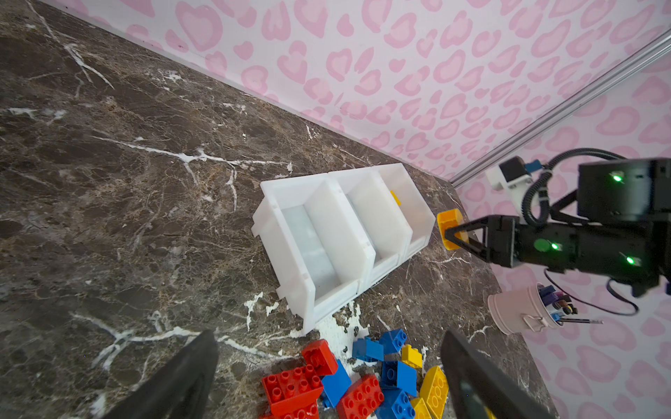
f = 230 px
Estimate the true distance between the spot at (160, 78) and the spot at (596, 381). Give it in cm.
About 108.8 centimetres apart.
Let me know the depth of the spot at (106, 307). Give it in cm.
Looks like 22.6 centimetres.
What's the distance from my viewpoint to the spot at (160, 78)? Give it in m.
0.385 metres.
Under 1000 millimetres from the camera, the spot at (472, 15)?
Yes
